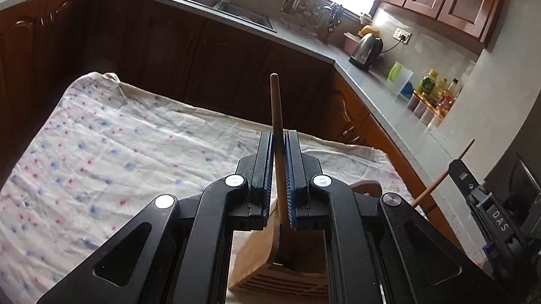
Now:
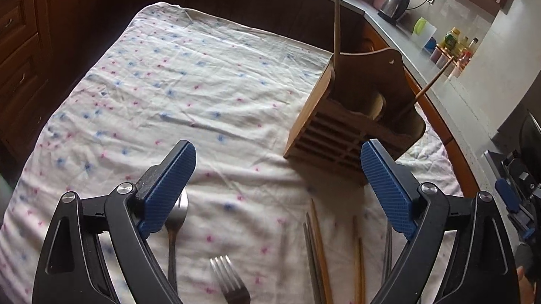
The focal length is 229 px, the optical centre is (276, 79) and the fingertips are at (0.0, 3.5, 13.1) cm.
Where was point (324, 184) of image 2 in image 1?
out of view
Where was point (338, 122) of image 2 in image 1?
[289, 280]
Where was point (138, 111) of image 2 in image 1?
[61, 233]
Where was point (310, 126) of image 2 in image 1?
[253, 279]
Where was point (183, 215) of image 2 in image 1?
out of view
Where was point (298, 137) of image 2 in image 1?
[241, 283]
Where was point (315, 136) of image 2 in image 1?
[261, 285]
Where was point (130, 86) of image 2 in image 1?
[51, 198]
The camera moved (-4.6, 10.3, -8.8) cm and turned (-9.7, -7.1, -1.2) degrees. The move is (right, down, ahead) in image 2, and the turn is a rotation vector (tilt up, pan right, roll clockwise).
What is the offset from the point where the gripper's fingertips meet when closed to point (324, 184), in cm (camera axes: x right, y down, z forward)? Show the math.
In image 1: out of view, so can't triangulate
Depth by eye ≈ 28.9 cm
Right of the camera ≈ 6.7 cm
Down from the camera ≈ 14.7 cm
Offset = (right, down, depth) - fingertips = (6.7, 14.7, 28.9) - (0.0, 3.5, 13.1) = (6.7, 11.2, 15.8) cm
Between the fingers? no
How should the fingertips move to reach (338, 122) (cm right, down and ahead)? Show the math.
In image 1: (289, 280)
Lens distortion: too large to triangulate
Depth by eye ≈ 25.6 cm
Right of the camera ≈ 7.3 cm
Down from the camera ≈ 5.0 cm
Offset = (right, down, depth) - fingertips = (7.3, 5.0, 25.6) - (0.0, 3.5, 13.1) = (7.3, 1.5, 12.5) cm
Between the fingers? no
